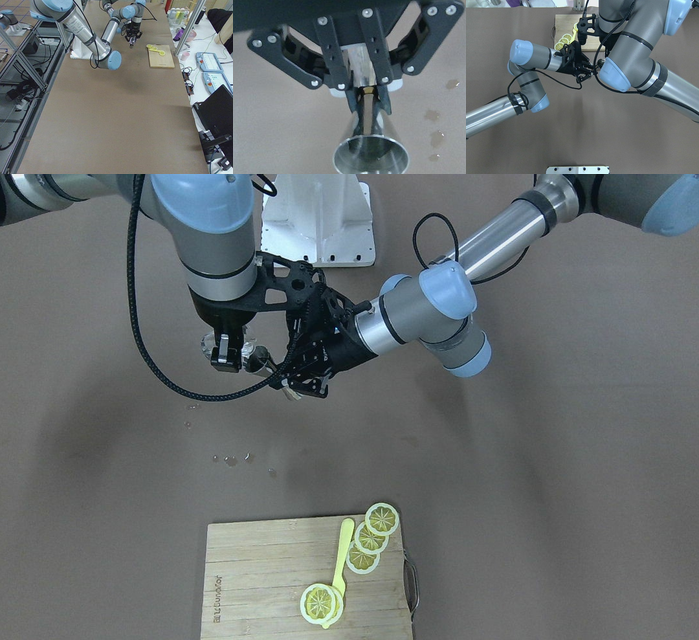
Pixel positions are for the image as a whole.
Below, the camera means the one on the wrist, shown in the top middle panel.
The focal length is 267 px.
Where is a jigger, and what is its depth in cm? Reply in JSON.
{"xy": [370, 149], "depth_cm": 18.8}
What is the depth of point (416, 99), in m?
0.377
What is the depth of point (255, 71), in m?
0.394
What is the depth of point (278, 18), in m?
0.064
